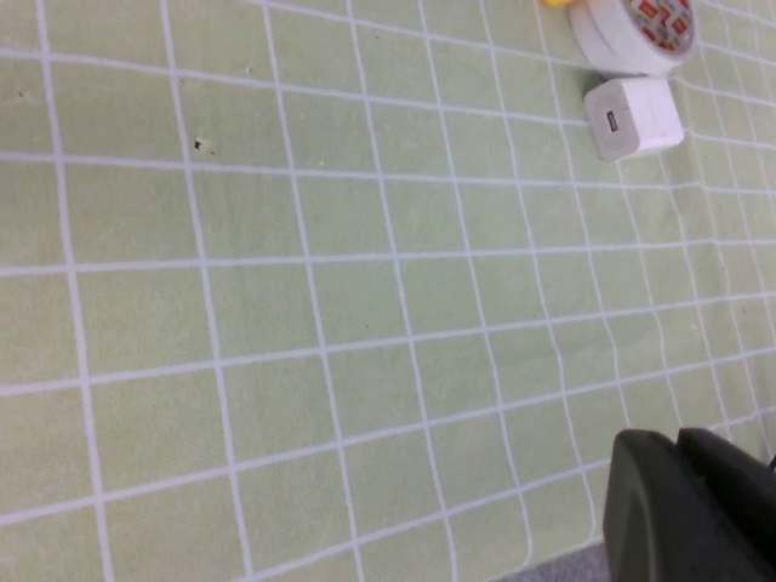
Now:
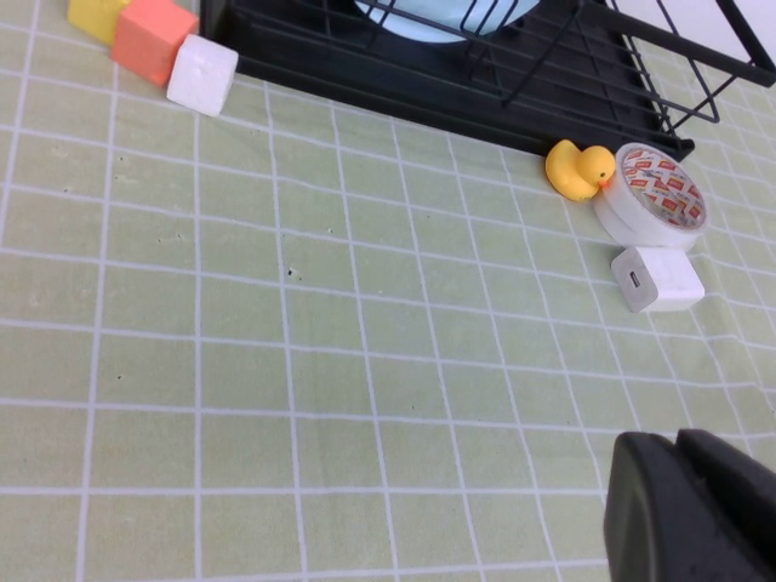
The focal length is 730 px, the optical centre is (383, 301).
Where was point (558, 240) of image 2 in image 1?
[529, 65]
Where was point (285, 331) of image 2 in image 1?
[198, 239]
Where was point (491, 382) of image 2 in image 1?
[454, 277]
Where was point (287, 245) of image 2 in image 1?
[190, 97]
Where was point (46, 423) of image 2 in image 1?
out of view
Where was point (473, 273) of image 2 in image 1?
[433, 123]
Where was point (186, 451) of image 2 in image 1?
[77, 444]
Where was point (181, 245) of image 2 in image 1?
[26, 109]
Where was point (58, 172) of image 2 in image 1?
out of view
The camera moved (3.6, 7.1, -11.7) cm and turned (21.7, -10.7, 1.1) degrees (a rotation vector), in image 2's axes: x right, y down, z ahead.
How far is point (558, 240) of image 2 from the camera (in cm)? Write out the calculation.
In image 1: (529, 65)
Lens distortion: small
With the camera's turn undone = (529, 65) rotated by (-21.7, 10.7, -1.1) degrees = (666, 341)
Shift in x = 666 - 558 = 108 px
Pixels from centre = 666 - 383 = 283 px
Depth = (focal length * move right - pixels from centre * move ahead) / shift = (730 * 3.6 - 283 * (-11.7)) / 108 = (2628 - (-3311.1)) / 108 = 5939.1 / 108 = 55.0 cm
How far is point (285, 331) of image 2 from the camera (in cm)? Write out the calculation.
In image 1: (198, 239)
Lens distortion: small
With the camera's turn undone = (198, 239) rotated by (-21.7, 10.7, -1.1) degrees = (337, 523)
Shift in y = 523 - 331 = 192 px
Pixels from centre = 523 - 301 = 222 px
Depth = (focal length * move down - pixels from centre * move ahead) / shift = (730 * 7.1 - 222 * (-11.7)) / 192 = (5183 - (-2597.4)) / 192 = 7780.4 / 192 = 40.5 cm
